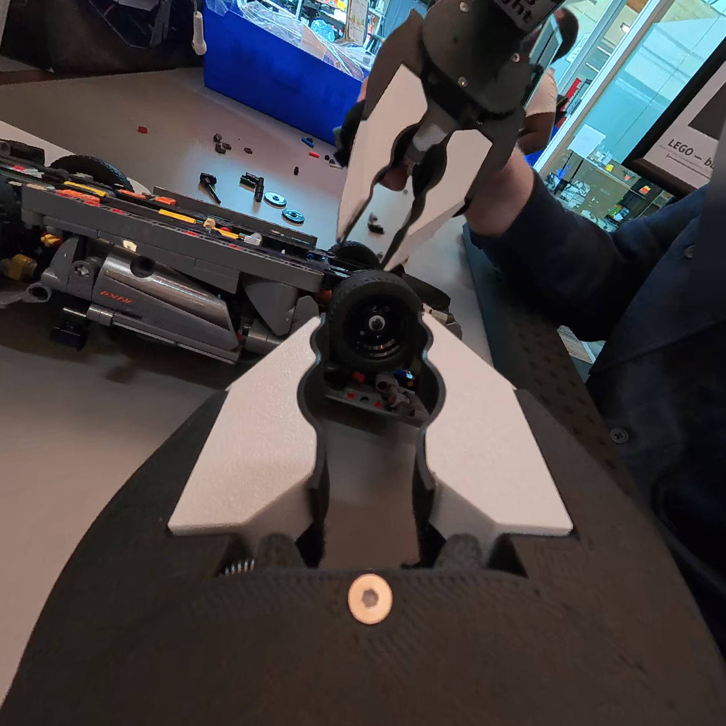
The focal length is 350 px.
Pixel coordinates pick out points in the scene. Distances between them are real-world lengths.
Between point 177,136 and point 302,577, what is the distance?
0.479m

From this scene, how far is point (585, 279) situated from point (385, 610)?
0.393 m

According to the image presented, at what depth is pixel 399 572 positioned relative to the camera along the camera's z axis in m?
0.053

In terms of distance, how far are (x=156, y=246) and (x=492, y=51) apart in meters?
0.217

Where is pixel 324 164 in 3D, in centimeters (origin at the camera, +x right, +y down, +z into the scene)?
(-5.6, -29.9, 52.2)

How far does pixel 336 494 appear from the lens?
0.186m

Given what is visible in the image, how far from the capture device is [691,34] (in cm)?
331.0

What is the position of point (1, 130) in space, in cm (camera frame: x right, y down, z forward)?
(-27.0, -17.5, 26.8)

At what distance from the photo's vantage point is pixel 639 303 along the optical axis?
1.038ft

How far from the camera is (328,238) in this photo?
1.214ft

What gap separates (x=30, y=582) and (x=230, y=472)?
111mm

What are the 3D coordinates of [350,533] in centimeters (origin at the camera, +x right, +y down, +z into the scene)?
(-0.5, 8.3, 17.6)

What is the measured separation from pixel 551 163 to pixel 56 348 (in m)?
5.133

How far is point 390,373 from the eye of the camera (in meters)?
0.198

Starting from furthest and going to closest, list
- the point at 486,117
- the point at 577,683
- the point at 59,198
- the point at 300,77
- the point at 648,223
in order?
the point at 300,77, the point at 648,223, the point at 486,117, the point at 59,198, the point at 577,683

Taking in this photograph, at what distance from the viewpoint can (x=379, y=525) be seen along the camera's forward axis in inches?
7.26

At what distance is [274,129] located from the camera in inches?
20.99

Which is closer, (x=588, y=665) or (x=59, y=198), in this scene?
(x=588, y=665)

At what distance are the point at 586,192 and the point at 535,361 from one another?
5398 mm

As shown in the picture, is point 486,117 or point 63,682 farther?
point 486,117

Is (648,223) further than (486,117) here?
Yes

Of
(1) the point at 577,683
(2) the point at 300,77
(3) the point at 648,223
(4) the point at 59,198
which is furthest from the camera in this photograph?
(2) the point at 300,77

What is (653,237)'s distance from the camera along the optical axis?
1.128 feet
